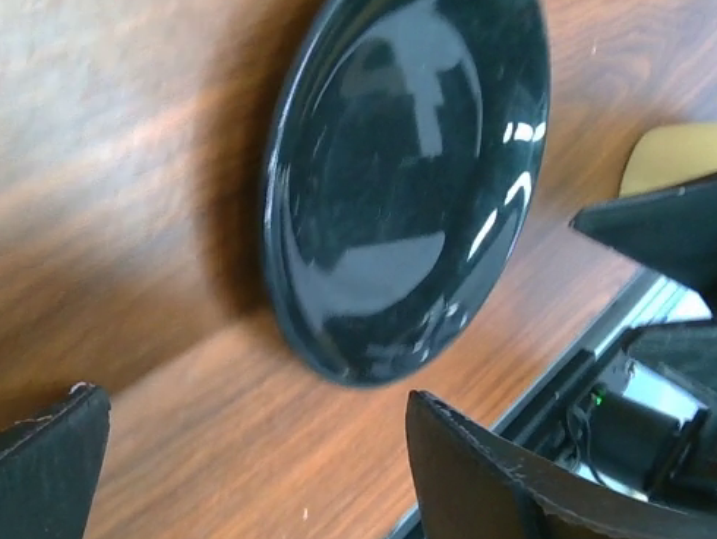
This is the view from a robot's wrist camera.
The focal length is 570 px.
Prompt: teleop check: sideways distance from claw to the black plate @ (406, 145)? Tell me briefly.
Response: Something like 4.9 cm right.

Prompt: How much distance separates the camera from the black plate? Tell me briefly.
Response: Depth: 19.3 cm.

